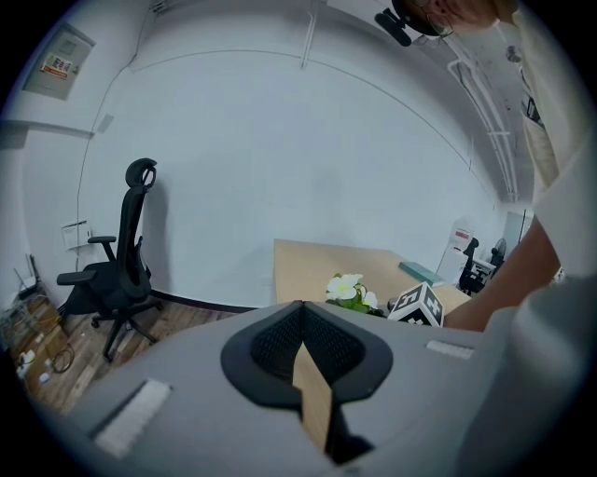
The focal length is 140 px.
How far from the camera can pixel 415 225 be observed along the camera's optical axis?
3.737 ft

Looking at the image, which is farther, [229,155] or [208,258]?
[208,258]

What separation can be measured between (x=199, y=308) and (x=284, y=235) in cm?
100.7

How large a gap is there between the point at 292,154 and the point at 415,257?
157.1 centimetres

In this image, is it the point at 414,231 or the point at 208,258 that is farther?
the point at 414,231

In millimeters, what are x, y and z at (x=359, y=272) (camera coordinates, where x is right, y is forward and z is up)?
(281, 613, -168)

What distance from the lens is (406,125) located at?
0.837 meters

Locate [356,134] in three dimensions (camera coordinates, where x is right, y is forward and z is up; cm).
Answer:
(40.4, 81.9, 71.4)

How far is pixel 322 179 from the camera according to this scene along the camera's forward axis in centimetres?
87.8

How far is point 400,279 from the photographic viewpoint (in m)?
0.586

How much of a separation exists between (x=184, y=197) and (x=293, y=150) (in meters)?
0.770

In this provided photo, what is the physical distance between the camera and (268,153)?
779mm

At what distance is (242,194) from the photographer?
2.703 feet

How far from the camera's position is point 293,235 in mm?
954

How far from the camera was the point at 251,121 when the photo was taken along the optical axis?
698mm

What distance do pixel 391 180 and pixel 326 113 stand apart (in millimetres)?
699

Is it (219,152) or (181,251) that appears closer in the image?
(219,152)

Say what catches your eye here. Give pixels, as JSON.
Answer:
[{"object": "plant", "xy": [350, 292]}]
